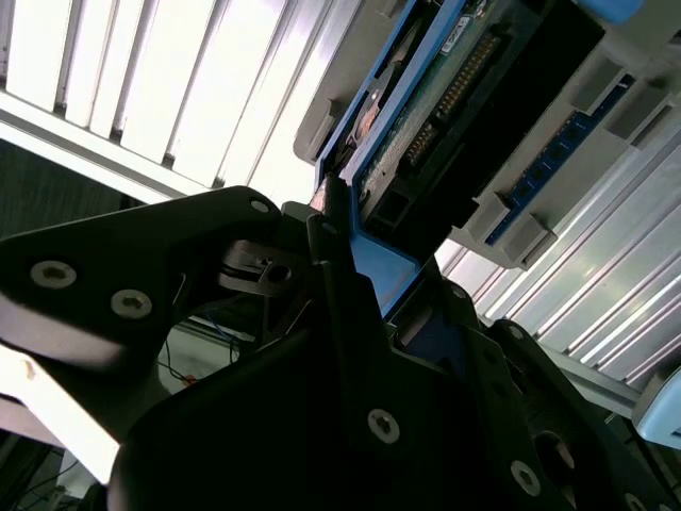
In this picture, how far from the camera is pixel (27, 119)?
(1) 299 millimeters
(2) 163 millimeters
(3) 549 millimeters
1
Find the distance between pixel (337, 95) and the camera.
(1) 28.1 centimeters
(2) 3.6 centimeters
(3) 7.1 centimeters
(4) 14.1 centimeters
1
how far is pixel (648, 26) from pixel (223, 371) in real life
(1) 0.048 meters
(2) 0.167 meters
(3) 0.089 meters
2
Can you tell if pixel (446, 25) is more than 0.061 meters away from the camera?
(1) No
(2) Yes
2
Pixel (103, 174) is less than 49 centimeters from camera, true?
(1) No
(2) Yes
2
